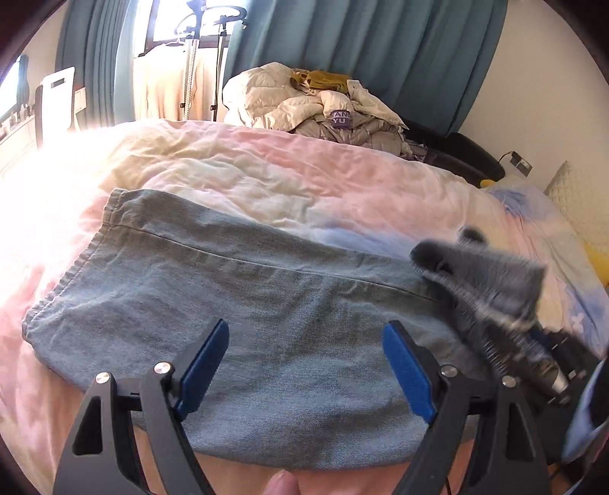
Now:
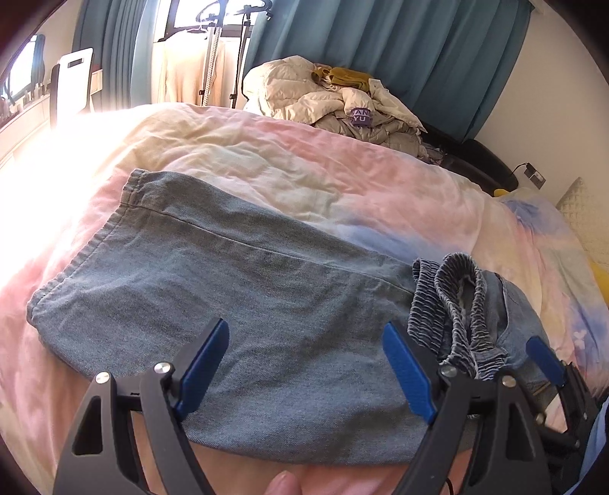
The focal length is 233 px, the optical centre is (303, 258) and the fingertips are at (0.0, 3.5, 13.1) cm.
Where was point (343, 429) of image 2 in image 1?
[320, 432]
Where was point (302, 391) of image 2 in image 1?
[277, 396]
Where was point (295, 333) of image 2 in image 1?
[268, 341]
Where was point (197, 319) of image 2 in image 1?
[175, 330]
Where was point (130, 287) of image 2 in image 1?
[112, 302]
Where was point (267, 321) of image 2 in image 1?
[241, 329]
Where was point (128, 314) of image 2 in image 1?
[111, 328]
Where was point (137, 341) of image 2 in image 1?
[120, 352]
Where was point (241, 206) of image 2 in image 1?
[214, 218]
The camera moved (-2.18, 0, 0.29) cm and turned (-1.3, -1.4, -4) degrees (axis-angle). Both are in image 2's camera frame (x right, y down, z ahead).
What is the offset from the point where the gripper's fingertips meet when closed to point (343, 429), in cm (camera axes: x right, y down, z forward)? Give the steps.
Same point in image 1: (320, 432)
Lens distortion: too large to triangulate
Depth by eye ≈ 13.5 cm
Right of the camera ≈ 2.9 cm
Down from the camera ≈ 12.5 cm
Offset = (right, down, depth) - fingertips = (2.9, 12.5, 13.5) - (0.0, 3.5, 13.1) = (2.9, 9.0, 0.4) cm
Between the fingers? no
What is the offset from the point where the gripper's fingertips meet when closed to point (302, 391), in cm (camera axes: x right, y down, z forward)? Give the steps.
Same point in image 1: (277, 396)
Lens distortion: too large to triangulate
Depth by eye ≈ 15.4 cm
Right of the camera ≈ -0.1 cm
Down from the camera ≈ 9.9 cm
Offset = (right, down, depth) - fingertips = (-0.1, 9.9, 15.4) - (0.0, 3.5, 13.1) = (-0.1, 6.4, 2.3) cm
Between the fingers? no
